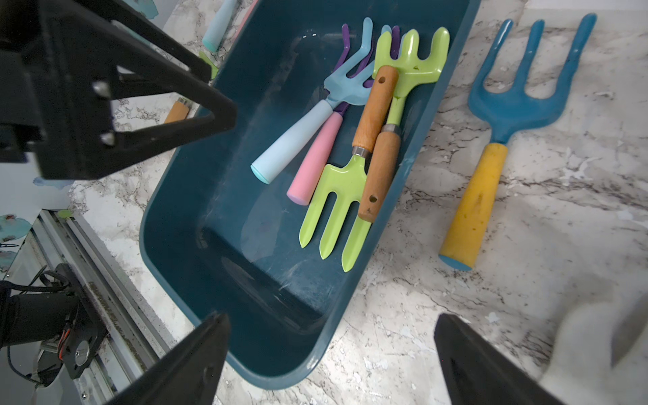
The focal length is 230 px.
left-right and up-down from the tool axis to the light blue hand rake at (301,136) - Left by 2.6 centimeters and up by 4.1 centimeters
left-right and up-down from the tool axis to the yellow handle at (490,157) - Right by 13.4 centimeters and up by 3.4 centimeters
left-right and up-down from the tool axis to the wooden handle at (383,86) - Right by 5.3 centimeters and up by 8.2 centimeters
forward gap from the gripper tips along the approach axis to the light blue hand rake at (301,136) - 16.3 centimeters
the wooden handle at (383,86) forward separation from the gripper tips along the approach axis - 17.3 centimeters
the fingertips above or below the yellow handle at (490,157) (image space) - Below
